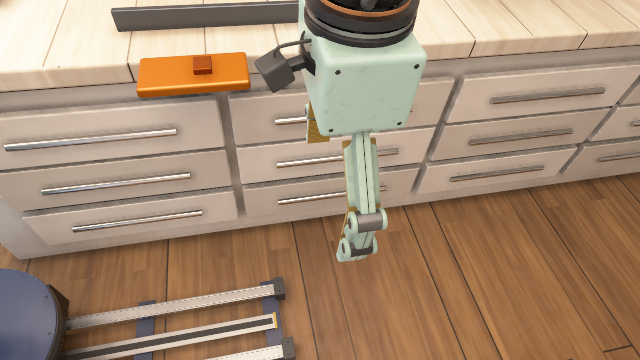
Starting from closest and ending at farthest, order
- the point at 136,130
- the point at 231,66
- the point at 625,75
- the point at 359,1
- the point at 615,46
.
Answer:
the point at 359,1 → the point at 231,66 → the point at 136,130 → the point at 615,46 → the point at 625,75

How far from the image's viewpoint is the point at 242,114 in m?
1.138

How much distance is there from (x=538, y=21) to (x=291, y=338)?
1.275m

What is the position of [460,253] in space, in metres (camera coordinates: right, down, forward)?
(0.601, 0.314, 1.665)

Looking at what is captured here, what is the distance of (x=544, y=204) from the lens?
6.103 ft

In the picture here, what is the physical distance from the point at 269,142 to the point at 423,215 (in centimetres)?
86.4

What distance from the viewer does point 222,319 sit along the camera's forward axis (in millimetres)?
1430

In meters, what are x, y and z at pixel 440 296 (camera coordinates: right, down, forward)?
(0.476, 0.460, 1.538)

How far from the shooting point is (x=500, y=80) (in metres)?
1.247

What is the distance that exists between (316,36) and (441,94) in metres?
1.030

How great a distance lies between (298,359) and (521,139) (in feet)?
3.809

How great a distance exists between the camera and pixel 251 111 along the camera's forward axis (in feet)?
3.726

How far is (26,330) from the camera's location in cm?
112.1

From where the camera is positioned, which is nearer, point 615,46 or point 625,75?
point 615,46

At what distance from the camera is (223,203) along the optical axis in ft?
4.758

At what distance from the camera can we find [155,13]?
969mm

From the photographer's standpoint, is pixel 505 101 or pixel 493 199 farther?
pixel 493 199

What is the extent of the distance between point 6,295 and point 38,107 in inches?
23.67

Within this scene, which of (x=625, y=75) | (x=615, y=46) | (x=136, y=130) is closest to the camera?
(x=136, y=130)

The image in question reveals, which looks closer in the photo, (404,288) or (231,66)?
(231,66)

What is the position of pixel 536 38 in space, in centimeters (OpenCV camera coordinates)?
(61.6, -40.3, 110.8)

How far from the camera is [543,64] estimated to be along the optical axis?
1278mm

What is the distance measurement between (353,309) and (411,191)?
0.571 metres
